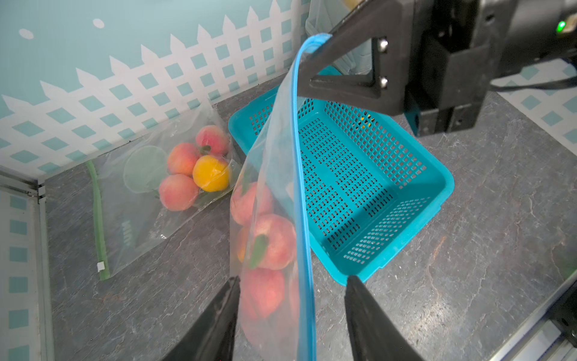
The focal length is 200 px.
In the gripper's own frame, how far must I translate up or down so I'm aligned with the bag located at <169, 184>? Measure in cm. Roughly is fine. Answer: It's 10 centimetres down in the gripper's frame.
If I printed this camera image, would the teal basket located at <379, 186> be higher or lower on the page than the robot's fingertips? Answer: The teal basket located at <379, 186> is higher in the camera image.
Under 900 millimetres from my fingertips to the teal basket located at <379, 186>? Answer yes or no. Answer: Yes
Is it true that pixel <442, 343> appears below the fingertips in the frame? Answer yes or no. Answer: Yes.
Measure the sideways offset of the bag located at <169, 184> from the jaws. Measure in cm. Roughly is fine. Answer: That's 23 centimetres to the left.
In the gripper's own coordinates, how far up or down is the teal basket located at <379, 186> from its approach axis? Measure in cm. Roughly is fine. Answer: It's 13 centimetres down in the gripper's frame.
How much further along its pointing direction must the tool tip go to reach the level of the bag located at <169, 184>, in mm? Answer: About 277 millimetres, forward only.
